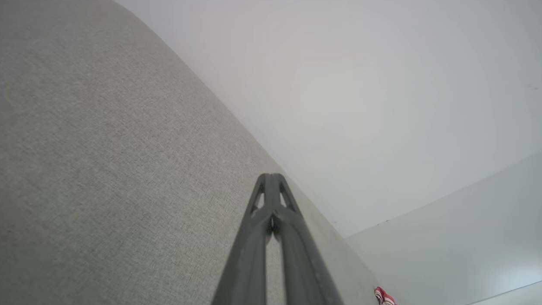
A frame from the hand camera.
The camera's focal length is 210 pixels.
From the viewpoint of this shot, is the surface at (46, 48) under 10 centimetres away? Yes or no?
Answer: no
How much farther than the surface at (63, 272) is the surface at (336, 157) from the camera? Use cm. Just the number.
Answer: 53
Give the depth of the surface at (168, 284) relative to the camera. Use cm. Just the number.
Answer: 17
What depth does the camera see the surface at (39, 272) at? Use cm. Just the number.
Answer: 12
